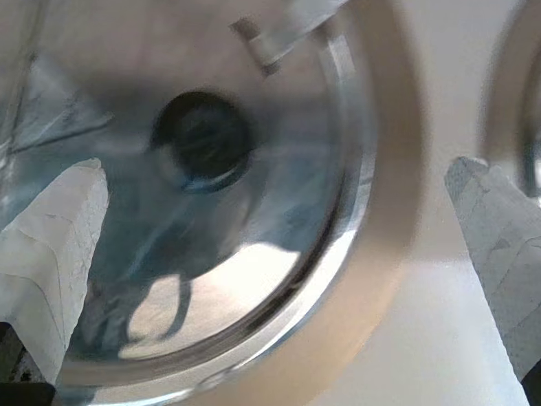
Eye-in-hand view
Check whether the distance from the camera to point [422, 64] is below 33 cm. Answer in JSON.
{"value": true}

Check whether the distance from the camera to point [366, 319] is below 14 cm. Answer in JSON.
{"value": false}

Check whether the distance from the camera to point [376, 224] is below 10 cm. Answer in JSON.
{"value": false}

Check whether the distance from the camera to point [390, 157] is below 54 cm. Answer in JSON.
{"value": true}

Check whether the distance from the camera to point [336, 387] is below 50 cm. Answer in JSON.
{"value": true}

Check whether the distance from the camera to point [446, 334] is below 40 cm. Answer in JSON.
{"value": true}

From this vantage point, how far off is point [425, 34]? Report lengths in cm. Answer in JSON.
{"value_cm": 26.5}

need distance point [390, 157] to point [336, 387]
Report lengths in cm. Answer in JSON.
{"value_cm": 12.6}

